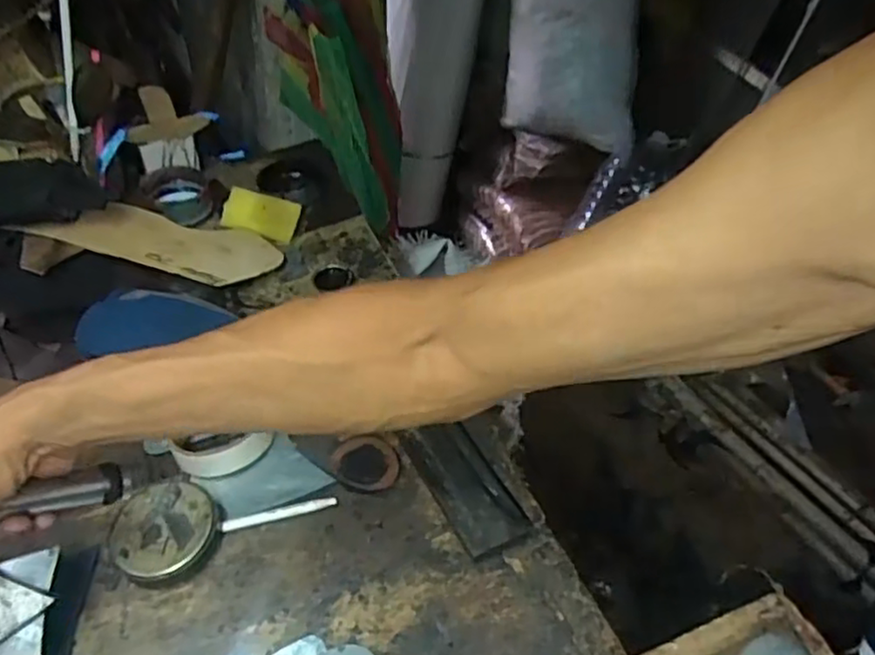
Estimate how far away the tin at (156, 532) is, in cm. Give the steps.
Opposite edges: (109, 532), (218, 532)
Actual size ≈ 8.2 cm
Size in the image = 218 − 109 = 109 px
Focal length ≈ 670 px
Distance from the camera = focal length × actual size ÷ size in the image = 670 × 8.2 ÷ 109 = 50.4 cm
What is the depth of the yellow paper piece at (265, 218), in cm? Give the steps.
Opposite edges: (224, 203), (297, 225)
Actual size ≈ 9.1 cm
Size in the image = √((297 − 224)² + (225 − 203)²) = 76 px
Distance from the camera = focal length × actual size ÷ size in the image = 670 × 9.1 ÷ 76 = 80.2 cm
